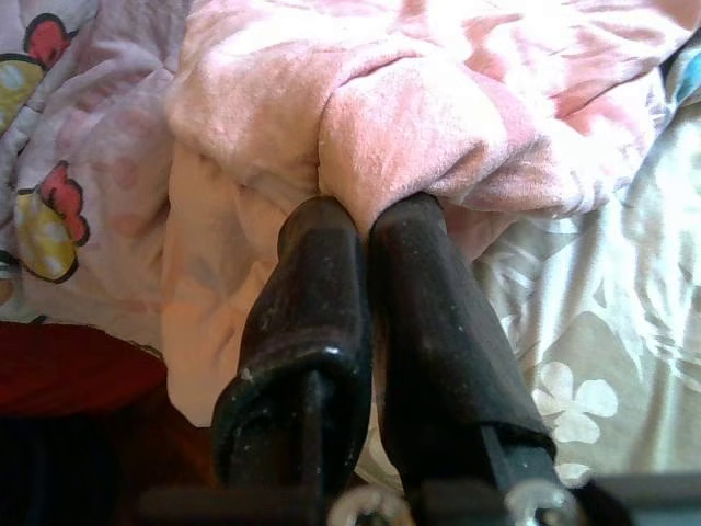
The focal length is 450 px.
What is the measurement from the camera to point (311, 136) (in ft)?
0.284

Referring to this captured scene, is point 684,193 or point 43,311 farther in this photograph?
point 43,311

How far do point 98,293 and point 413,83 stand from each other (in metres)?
0.290

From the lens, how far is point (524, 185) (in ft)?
0.337

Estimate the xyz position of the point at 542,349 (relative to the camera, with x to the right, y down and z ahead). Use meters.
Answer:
(0.106, 0.048, 0.236)

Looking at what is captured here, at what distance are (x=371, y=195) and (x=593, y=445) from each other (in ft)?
0.824

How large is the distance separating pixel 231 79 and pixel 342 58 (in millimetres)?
30

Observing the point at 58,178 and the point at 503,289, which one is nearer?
the point at 503,289

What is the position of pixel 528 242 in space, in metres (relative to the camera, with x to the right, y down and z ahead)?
(0.096, -0.009, 0.229)

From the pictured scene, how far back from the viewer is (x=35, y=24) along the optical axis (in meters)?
0.286

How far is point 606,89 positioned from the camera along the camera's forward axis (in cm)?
19.6

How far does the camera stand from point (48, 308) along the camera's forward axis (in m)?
0.334

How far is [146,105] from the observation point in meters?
0.269

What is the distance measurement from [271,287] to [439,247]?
0.083ft

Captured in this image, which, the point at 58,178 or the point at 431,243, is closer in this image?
the point at 431,243

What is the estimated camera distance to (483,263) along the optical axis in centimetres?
23.3

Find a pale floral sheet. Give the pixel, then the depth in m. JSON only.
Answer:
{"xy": [592, 330], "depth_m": 0.237}

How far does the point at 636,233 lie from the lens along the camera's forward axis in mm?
230
